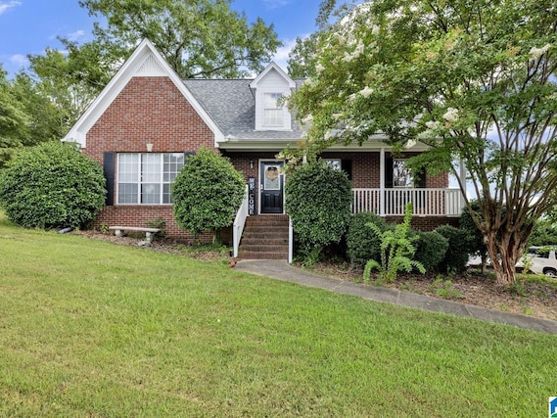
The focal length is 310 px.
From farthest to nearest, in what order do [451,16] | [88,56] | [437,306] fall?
[88,56] > [451,16] > [437,306]

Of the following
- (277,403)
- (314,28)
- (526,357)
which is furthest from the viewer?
(314,28)

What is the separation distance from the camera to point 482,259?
8076 millimetres

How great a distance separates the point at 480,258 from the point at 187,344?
845cm

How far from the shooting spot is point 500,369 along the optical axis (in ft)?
9.55

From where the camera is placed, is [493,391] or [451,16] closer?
[493,391]

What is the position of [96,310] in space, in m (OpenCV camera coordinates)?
(-2.20, 1.24, 3.88)

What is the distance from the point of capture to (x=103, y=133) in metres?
10.5

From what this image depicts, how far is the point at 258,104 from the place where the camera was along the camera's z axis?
11138mm

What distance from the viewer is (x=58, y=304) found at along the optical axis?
399 centimetres

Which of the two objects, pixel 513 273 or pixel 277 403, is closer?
pixel 277 403

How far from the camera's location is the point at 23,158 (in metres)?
9.51

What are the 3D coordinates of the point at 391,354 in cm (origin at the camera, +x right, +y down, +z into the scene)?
(114, 147, 310)

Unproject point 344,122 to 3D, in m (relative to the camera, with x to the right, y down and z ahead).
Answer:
(1.38, -1.80, 6.48)

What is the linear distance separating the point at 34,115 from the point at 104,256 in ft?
81.9

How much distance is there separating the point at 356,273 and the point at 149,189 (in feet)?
24.0

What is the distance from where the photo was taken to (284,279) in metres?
6.26

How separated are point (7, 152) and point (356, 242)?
22.9 meters

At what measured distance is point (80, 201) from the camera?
960 centimetres

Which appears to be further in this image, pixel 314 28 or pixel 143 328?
pixel 314 28

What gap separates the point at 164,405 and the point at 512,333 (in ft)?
13.4

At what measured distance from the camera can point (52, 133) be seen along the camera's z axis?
25382mm

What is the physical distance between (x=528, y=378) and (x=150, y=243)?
29.3 feet
